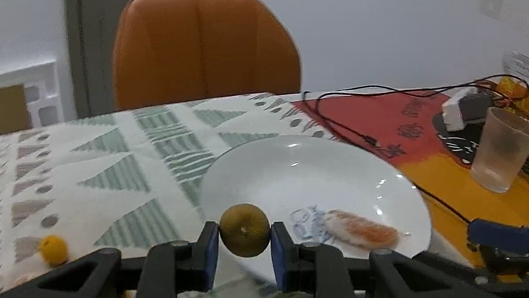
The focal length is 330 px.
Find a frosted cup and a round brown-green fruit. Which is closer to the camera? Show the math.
Frosted cup: at (508, 139), depth ≈ 32.4 cm
Round brown-green fruit: at (244, 224), depth ≈ 13.8 cm
Depths: 13.8 < 32.4
Answer: round brown-green fruit
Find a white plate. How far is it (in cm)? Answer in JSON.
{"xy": [283, 174], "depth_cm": 34.0}
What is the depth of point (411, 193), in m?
0.29
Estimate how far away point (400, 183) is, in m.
0.30
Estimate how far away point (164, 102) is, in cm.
68.3
